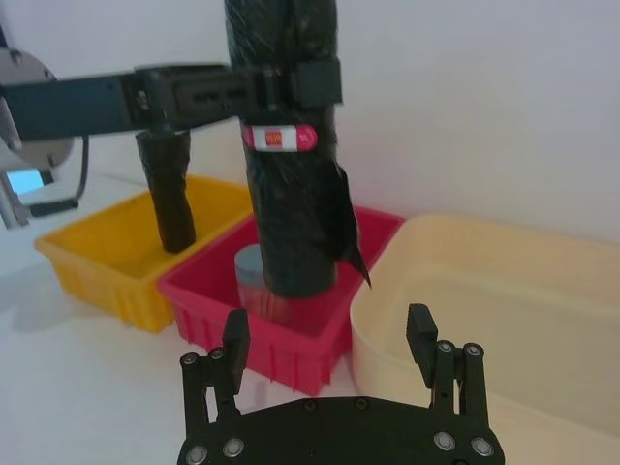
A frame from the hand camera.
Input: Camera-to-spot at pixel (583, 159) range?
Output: The distance between the lens and the spot at pixel (583, 159) is 403 mm.
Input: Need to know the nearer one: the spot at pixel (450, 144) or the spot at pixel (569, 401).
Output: Comparing the spot at pixel (450, 144) and the spot at pixel (569, 401), the smaller distance from the camera belongs to the spot at pixel (569, 401).
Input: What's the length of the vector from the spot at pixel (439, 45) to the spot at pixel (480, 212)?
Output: The 3D distance between the spot at pixel (439, 45) and the spot at pixel (480, 212) comes to 203 mm.
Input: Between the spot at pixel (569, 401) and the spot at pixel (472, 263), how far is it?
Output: The distance of the spot at pixel (472, 263) from the spot at pixel (569, 401) is about 180 mm.
